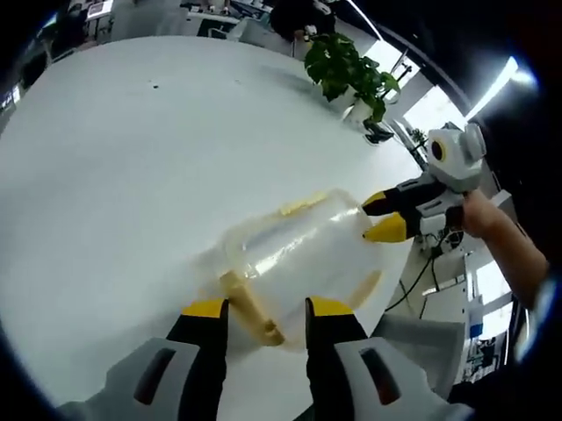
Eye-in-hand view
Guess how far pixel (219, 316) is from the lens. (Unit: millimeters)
In this image, the depth of pixel (219, 316) is roughly 82 mm.

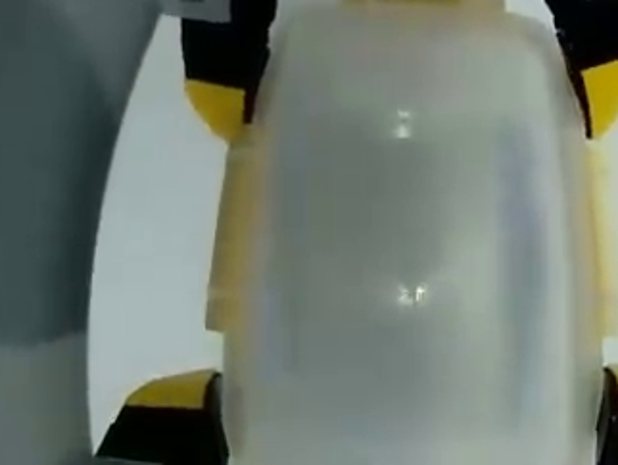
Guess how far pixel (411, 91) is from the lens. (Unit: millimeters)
In this image, the depth of pixel (411, 91) is roughly 168 mm.

